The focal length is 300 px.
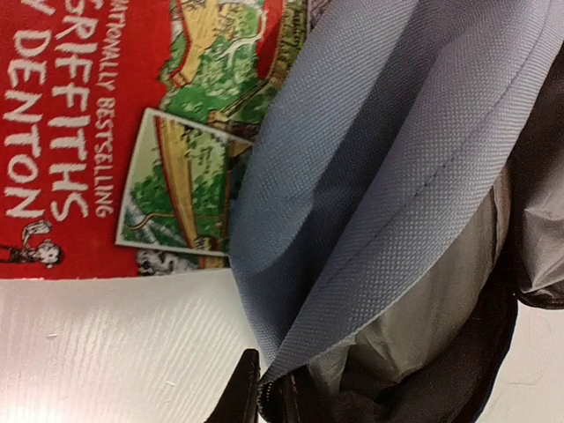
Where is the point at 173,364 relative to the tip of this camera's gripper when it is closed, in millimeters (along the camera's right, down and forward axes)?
(-45, 19, 22)

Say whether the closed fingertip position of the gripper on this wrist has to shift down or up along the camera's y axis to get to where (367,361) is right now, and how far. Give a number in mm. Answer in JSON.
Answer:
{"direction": "down", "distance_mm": 46}

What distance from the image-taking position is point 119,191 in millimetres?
73

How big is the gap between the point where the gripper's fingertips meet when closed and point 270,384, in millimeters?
17

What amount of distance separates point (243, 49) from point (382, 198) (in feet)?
0.203

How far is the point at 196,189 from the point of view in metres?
0.087

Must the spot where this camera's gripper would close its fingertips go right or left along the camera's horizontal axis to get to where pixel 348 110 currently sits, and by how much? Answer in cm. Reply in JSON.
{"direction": "right", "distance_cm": 2.2}

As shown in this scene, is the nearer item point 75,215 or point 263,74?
point 75,215

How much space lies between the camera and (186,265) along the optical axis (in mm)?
87

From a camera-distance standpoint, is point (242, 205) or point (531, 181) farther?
point (531, 181)

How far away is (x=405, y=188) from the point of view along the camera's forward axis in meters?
0.071

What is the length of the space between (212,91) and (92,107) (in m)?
0.036

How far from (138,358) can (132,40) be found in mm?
117

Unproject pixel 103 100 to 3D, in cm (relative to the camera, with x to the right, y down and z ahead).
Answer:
(-4.4, -2.7, 6.6)

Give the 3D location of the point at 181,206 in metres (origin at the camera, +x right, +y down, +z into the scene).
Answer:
(-0.027, 0.000, 0.085)

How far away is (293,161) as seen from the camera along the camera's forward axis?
8.7cm

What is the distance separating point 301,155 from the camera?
0.086 m

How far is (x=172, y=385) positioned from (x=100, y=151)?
0.110 m

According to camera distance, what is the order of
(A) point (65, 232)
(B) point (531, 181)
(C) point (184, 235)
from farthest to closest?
(B) point (531, 181), (C) point (184, 235), (A) point (65, 232)

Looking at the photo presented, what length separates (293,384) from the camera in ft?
0.231

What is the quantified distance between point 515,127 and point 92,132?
0.117 metres

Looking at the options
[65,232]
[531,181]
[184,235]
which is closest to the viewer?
[65,232]

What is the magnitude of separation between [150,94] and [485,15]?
107mm

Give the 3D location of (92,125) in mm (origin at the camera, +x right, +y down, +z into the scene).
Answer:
(-47, -21, 66)

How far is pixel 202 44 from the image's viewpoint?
79mm

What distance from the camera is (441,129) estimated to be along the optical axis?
0.068m

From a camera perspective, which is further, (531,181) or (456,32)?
(531,181)
